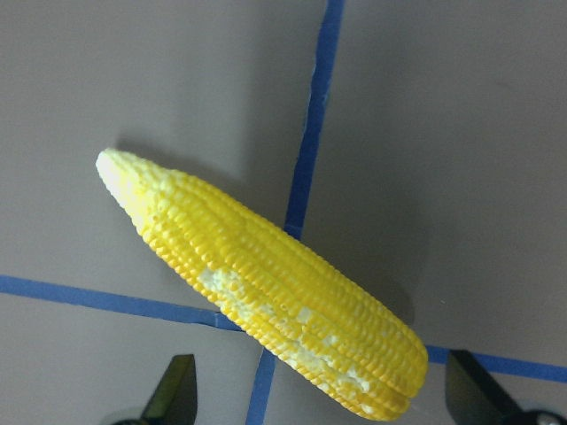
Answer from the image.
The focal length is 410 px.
Input: Check the length of the corn.
Output: It's 18.3cm long.
Input: Tell me how wide the corn is.
Output: 4.6cm
Input: how far away is the corn from the camera in this shot
Output: Maybe 18.1cm.
